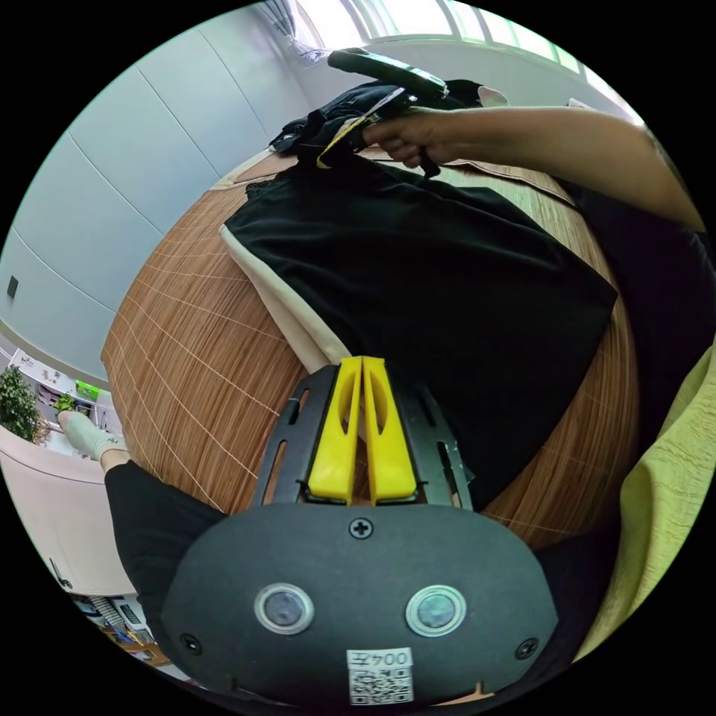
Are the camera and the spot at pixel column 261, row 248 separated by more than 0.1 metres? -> yep
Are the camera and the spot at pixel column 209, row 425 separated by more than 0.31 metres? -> nope
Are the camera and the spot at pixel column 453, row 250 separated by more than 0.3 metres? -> nope
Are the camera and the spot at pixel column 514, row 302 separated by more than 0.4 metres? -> nope
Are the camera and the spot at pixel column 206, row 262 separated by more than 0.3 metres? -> yep
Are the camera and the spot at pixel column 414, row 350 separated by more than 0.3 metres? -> nope
